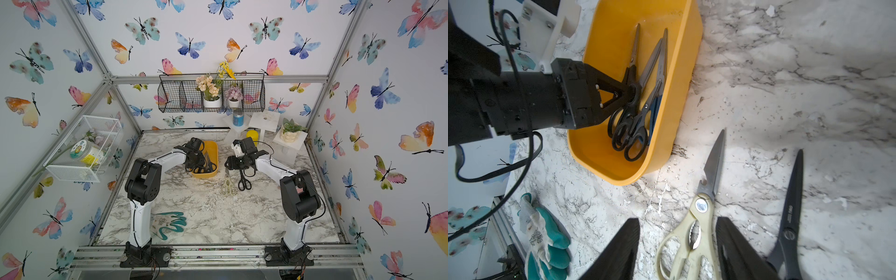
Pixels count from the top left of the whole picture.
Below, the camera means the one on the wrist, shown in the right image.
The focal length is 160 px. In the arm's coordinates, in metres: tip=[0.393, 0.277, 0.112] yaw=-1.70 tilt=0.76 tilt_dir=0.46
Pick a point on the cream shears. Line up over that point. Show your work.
Cream shears: at (701, 206)
Spot straight below the gripper: (713, 198)
Offset right in the image ≈ -0.014 m
Offset up in the image ≈ -0.010 m
Image right, in the arm's axes = (cos(yaw), sin(yaw)) = (cos(-1.70), sin(-1.70)) = (-0.129, -0.992)
Image up, in the arm's axes = (-sin(yaw), cos(yaw)) = (0.992, -0.129)
Move = offset right × image right + offset up × image up = -0.014 × (-0.129, -0.992) + (-0.010) × (0.992, -0.129) = (-0.008, 0.015) m
New position = tip + move = (0.393, 0.277) + (-0.008, 0.015) = (0.385, 0.292) m
Distance to move = √((-0.008)² + 0.015²) = 0.017 m
Already lined up (within 0.02 m)? 0.017 < 0.02, so yes
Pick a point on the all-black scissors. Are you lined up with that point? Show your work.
All-black scissors: at (792, 206)
Spot straight below the gripper: (713, 198)
Offset right in the image ≈ 0.075 m
Offset up in the image ≈ 0.001 m
Image right, in the arm's axes = (cos(yaw), sin(yaw)) = (cos(-1.70), sin(-1.70)) = (-0.129, -0.992)
Image up, in the arm's axes = (-sin(yaw), cos(yaw)) = (0.992, -0.129)
Move = offset right × image right + offset up × image up = 0.075 × (-0.129, -0.992) + 0.001 × (0.992, -0.129) = (-0.009, -0.075) m
New position = tip + move = (0.393, 0.277) + (-0.009, -0.075) = (0.384, 0.202) m
Distance to move = √((-0.009)² + (-0.075)²) = 0.076 m
Lined up (within 0.02 m)? 0.076 ≥ 0.02, so no
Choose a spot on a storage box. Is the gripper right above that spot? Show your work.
Storage box: at (593, 145)
Spot straight below the gripper: (713, 198)
Offset right in the image ≈ -0.167 m
Offset up in the image ≈ 0.060 m
Image right, in the arm's axes = (cos(yaw), sin(yaw)) = (cos(-1.70), sin(-1.70)) = (-0.129, -0.992)
Image up, in the arm's axes = (-sin(yaw), cos(yaw)) = (0.992, -0.129)
Move = offset right × image right + offset up × image up = -0.167 × (-0.129, -0.992) + 0.060 × (0.992, -0.129) = (0.081, 0.158) m
New position = tip + move = (0.393, 0.277) + (0.081, 0.158) = (0.474, 0.435) m
Distance to move = √(0.081² + 0.158²) = 0.178 m
Lined up (within 0.02 m)? 0.178 ≥ 0.02, so no
